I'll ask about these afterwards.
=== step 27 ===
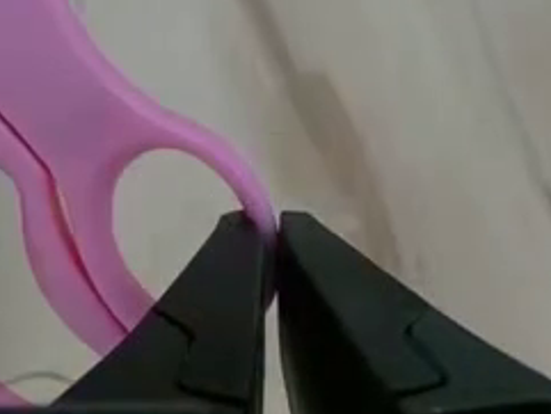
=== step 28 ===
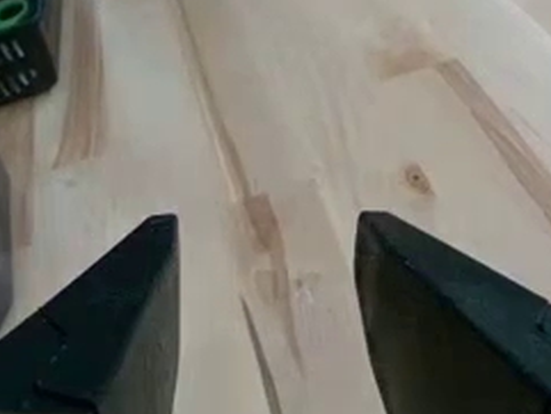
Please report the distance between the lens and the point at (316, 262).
30.5 cm.

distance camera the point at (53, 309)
7.7 cm.

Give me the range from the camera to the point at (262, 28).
42.5 cm.

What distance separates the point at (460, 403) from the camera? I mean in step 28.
7.5 cm.

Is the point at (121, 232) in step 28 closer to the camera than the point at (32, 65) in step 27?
No.

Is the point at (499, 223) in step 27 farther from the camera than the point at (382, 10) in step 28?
No.

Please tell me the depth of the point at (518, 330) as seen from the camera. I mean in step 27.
17.6 cm.

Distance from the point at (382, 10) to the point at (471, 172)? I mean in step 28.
13.3 cm.

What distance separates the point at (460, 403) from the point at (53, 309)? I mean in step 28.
4.1 cm.

